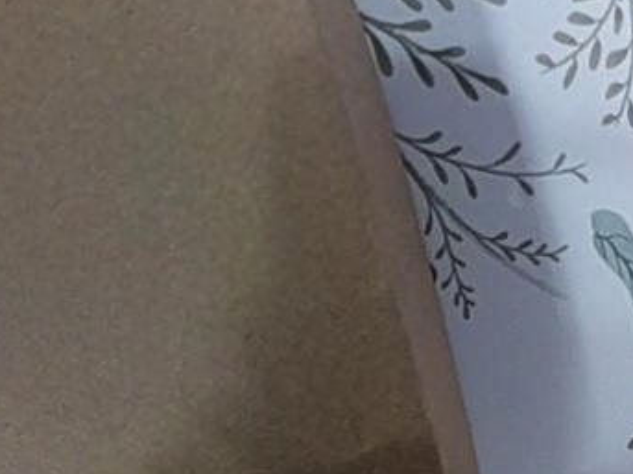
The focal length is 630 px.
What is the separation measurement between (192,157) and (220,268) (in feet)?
0.046

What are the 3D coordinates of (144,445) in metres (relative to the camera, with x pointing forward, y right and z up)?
(0.086, -0.025, -0.030)

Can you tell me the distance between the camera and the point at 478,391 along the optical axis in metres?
0.106

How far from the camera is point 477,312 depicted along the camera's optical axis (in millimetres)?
103

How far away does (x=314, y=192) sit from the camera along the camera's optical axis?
7.1 centimetres

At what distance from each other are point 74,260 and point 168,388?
0.071 feet

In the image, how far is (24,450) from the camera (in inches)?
3.70

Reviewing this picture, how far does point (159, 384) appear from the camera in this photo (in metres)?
0.083

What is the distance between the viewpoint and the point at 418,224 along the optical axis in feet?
0.329

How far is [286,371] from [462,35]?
0.058 metres

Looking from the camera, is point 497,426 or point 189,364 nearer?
point 189,364

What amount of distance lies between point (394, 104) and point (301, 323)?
1.68 inches

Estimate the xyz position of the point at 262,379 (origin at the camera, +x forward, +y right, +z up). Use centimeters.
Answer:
(7.8, -0.7, -1.8)

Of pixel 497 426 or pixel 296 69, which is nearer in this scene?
pixel 296 69

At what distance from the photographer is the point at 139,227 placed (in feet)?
0.257

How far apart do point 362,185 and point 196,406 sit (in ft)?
0.124

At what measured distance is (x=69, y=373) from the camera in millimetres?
87

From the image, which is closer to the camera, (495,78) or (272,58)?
(272,58)

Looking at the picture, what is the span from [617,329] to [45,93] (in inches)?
3.77

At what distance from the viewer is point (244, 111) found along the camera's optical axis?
71mm

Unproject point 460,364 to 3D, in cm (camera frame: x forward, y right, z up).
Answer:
(10.5, 2.5, -2.2)
